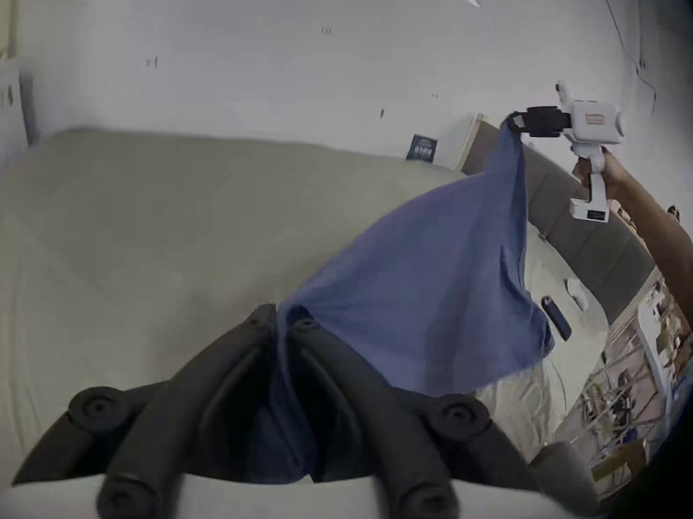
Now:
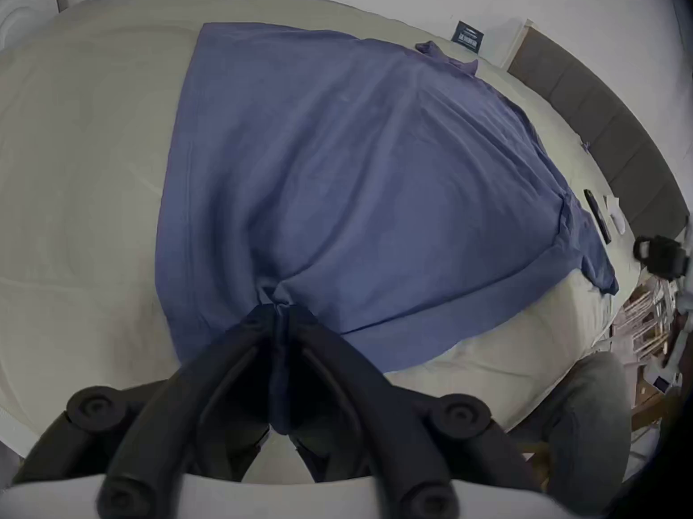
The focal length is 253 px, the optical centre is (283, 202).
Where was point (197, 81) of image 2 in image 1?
hidden
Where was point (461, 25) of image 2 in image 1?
[416, 138]
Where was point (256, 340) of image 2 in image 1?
on the gripper
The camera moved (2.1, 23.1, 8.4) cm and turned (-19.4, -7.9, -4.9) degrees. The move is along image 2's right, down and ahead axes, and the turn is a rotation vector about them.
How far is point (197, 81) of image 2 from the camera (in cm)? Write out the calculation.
Match in image 1: hidden, so can't triangulate
Estimated depth ≈ 24.2 cm
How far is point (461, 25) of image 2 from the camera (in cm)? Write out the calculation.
Match in image 1: (416, 138)
Lens distortion: too large to triangulate
Estimated depth ≈ 80.0 cm
